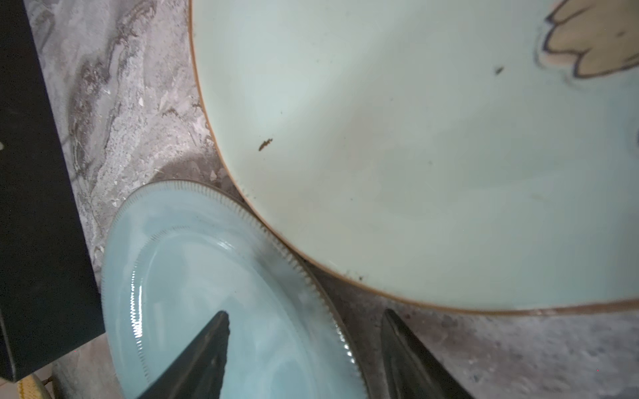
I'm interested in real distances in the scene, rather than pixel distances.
Straight-line distance, the spot at 542,324 to the spot at 371,111: 0.09 m.
From the spot at 417,191 to the spot at 134,146 it is 0.20 m.
The spot at 417,191 has a depth from the camera of 0.09 m.
The distance between the lens and the spot at 505,216 is 0.07 m.
Relative to the spot at 199,19, the spot at 161,154 is further back by 0.06 m.
The spot at 542,324 lies at roughly 0.08 m from the camera.
